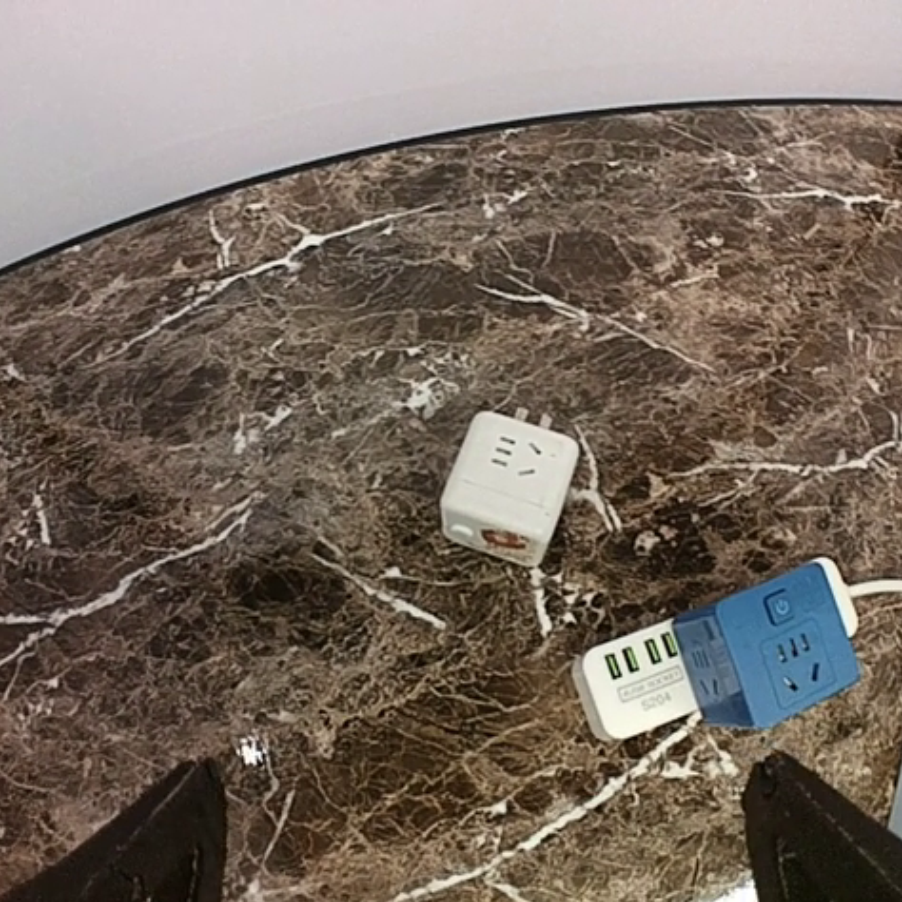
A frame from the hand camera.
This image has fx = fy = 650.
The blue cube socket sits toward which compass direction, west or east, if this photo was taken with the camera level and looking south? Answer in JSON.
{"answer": "west"}
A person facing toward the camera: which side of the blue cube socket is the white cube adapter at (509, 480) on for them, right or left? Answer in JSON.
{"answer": "right"}
